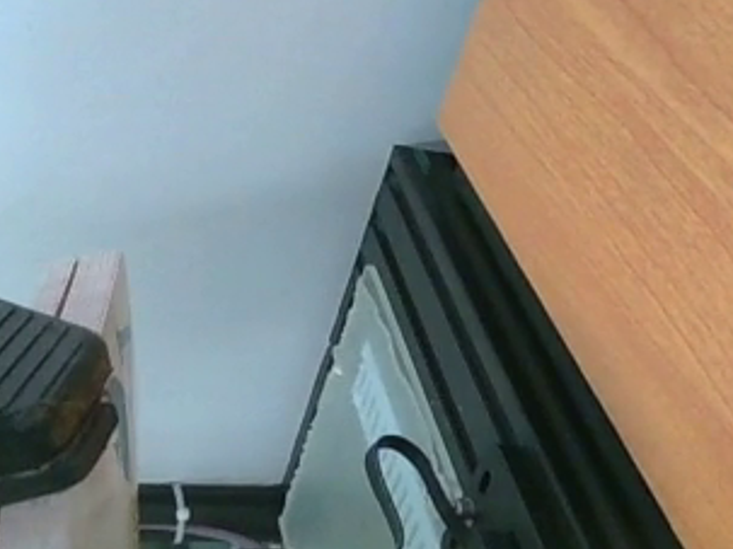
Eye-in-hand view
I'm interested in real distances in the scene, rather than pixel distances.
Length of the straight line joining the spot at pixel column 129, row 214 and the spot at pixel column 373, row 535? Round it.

9 inches

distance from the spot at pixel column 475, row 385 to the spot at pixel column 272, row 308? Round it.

8 inches

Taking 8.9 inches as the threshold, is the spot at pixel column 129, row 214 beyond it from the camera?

Yes

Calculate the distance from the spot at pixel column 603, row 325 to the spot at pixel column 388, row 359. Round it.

8 inches

